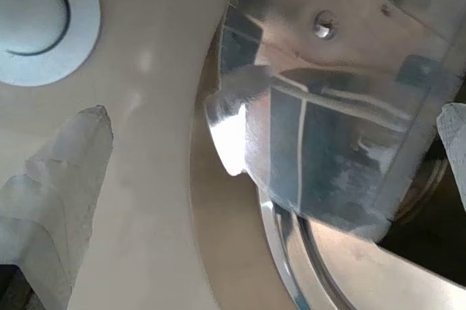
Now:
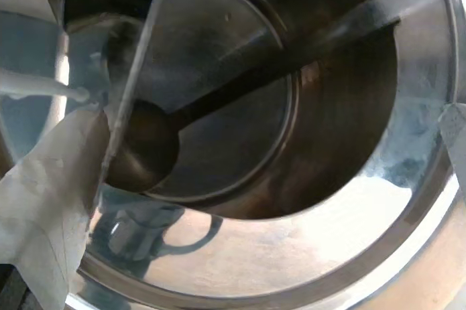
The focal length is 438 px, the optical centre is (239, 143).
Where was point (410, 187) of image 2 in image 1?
out of view
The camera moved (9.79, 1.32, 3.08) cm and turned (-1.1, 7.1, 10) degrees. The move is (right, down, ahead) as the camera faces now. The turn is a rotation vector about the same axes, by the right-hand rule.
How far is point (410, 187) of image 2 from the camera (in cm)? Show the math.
In image 1: out of view, so can't triangulate
Estimated depth ≈ 22.1 cm
